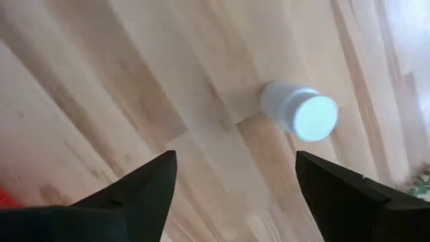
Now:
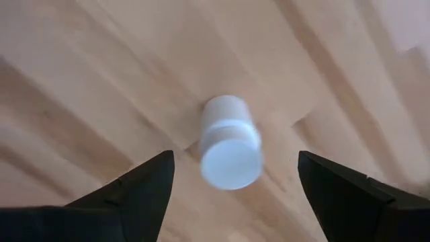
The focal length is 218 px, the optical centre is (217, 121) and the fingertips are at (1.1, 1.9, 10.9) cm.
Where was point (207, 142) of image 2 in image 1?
[295, 102]
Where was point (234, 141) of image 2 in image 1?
[323, 98]
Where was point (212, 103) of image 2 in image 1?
[275, 83]
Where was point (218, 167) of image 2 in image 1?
[308, 121]
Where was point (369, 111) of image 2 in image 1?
[376, 117]
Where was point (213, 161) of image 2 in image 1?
[305, 116]
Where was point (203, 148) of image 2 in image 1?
[290, 107]
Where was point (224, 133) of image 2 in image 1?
[311, 93]
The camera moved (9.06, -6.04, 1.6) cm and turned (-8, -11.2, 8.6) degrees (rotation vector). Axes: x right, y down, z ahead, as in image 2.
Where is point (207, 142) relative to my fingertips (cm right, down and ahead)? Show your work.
In image 1: (295, 102)
Lens distortion: small
Without the rotation = (295, 102) rotated by (8, 11.2, -8.6) degrees = (344, 51)
Parallax in x = 344 - 207 = 137 px
Pixels from centre = 344 - 217 = 127 px
Depth = (focal length × move right - pixels from centre × move ahead) / parallax = (218 × 9.06 - 127 × 1.6) / 137 = (1975.08 - 203.2) / 137 = 1771.88 / 137 = 12.9 cm
Right of the camera = (x - centre x) × depth / focal length = (207 - 217) × 12.9 / 218 = -0.6 cm
Down from the camera = (y - centre y) × depth / focal length = (142 - 121) × 12.9 / 218 = 1.2 cm
From the fingertips = (right, down, depth) - fingertips = (-0.6, 1.2, 12.9) - (1.1, 1.9, 10.9) = (-1.7, -0.7, 2.0) cm
Is that point where the fingertips would close? no
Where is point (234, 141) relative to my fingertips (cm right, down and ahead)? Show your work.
In image 1: (323, 98)
Lens distortion: small
Without the rotation = (323, 98) rotated by (8, 11.2, -8.6) degrees = (379, 40)
Parallax in x = 379 - 234 = 145 px
Pixels from centre = 379 - 217 = 162 px
Depth = (focal length × move right - pixels from centre × move ahead) / parallax = (218 × 9.06 - 162 × 1.6) / 145 = (1975.08 - 259.2) / 145 = 1715.88 / 145 = 11.8 cm
Right of the camera = (x - centre x) × depth / focal length = (234 - 217) × 11.8 / 218 = 0.9 cm
Down from the camera = (y - centre y) × depth / focal length = (141 - 121) × 11.8 / 218 = 1.1 cm
From the fingertips = (right, down, depth) - fingertips = (0.9, 1.1, 11.8) - (1.1, 1.9, 10.9) = (-0.2, -0.8, 0.9) cm
Is that point where the fingertips would close? maybe
